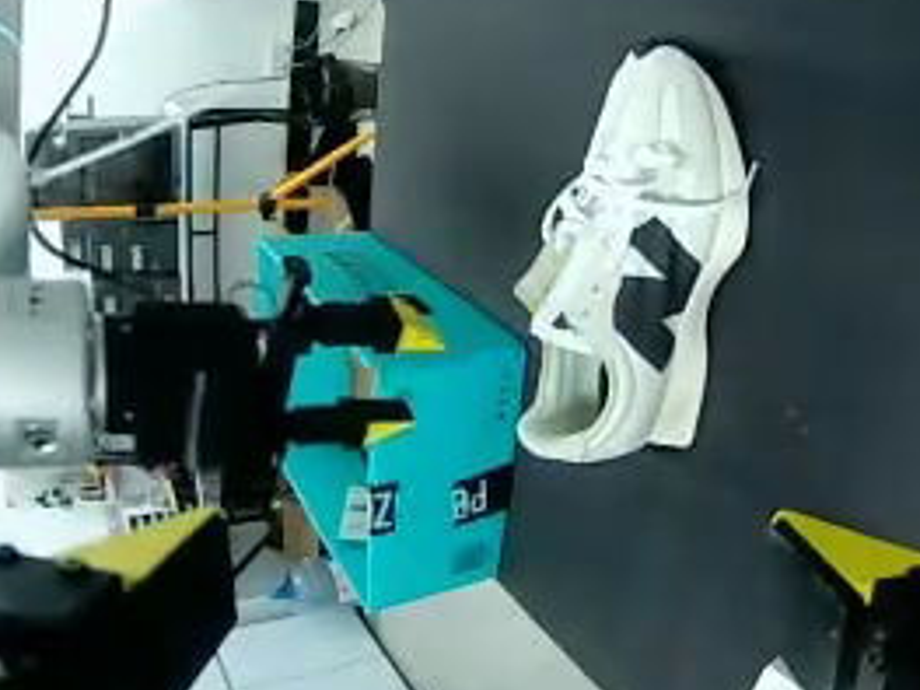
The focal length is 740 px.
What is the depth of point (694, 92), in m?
0.44
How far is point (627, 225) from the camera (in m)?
0.46
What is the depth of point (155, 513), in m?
3.30
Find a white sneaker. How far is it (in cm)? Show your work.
Pixel: (655, 215)
Edge pixels: (580, 460), (687, 53)
Apparent size = √((687 - 580)² + (460 - 53)²) = 421 px
Physical size ≈ 27.8 cm
Distance from the camera = focal length × physical size / apparent size = 740 × 27.8 / 421 = 48.9 cm
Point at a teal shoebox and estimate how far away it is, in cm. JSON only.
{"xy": [407, 509], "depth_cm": 67.1}
